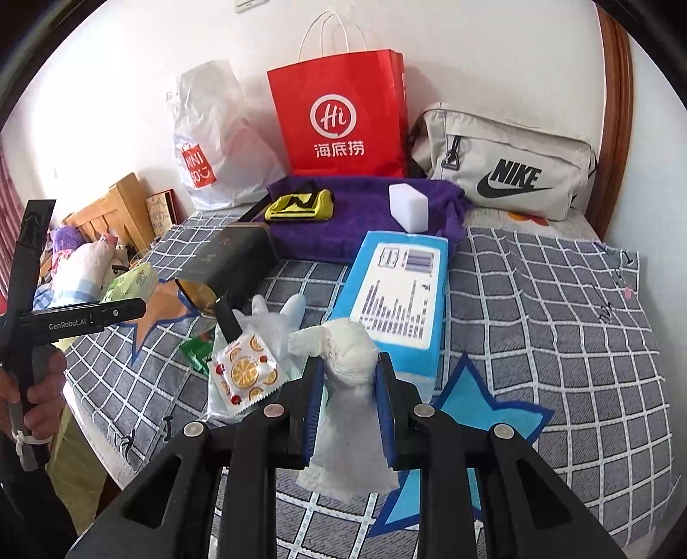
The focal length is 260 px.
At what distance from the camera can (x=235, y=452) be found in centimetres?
5.5

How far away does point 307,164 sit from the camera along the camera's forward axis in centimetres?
47.7

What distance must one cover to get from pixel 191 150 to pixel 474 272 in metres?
0.532

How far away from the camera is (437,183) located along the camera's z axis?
41.1 cm

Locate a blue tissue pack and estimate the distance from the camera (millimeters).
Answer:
(397, 297), 212 millimeters

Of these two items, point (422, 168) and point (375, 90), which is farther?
point (422, 168)

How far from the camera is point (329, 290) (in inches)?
12.14

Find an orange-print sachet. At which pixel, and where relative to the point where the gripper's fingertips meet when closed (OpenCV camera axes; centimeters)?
(247, 372), offset (-8.8, 3.2, 8.0)

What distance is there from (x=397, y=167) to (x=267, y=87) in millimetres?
366

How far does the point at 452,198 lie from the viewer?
1.192 ft

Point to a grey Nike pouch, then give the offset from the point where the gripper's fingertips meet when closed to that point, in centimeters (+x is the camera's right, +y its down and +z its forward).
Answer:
(511, 172), offset (26.7, -23.5, 21.6)

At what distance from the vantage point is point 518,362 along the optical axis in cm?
20.4

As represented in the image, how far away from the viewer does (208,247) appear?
0.994ft

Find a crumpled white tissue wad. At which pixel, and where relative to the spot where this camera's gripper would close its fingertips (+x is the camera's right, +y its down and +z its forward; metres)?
[350,379], offset (-0.001, -0.001, -0.024)

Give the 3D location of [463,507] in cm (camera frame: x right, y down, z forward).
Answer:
(2.5, 4.6, 3.9)

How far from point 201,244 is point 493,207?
539 millimetres

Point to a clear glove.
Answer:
[275, 318]

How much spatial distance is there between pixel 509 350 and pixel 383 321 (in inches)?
5.23

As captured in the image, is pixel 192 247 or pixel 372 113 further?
pixel 192 247

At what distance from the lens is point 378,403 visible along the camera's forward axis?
0.096 m

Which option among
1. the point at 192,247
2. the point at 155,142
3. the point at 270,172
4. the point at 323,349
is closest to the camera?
the point at 323,349

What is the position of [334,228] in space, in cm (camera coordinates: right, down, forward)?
(-2.3, -9.8, 39.6)
